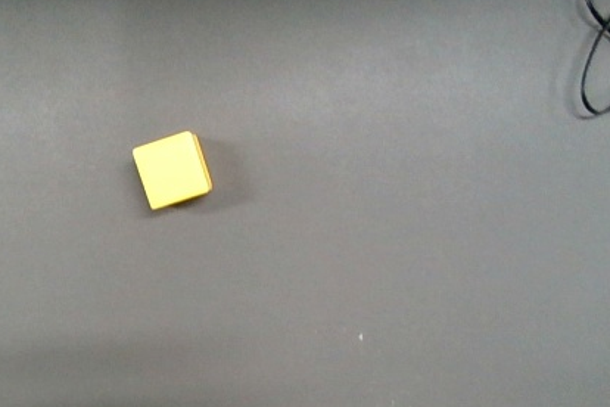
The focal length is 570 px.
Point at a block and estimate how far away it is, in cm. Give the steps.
Pixel: (170, 164)
Opposite edges: (162, 138), (183, 201)
Apparent size = √((183 − 162)² + (201 − 138)²) = 66 px
Real size ≈ 5.2 cm
Distance = focal length × real size / apparent size = 570 × 5.2 / 66 = 44.9 cm
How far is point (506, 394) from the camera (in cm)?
53.3
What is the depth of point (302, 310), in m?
0.525
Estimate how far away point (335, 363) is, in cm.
53.4
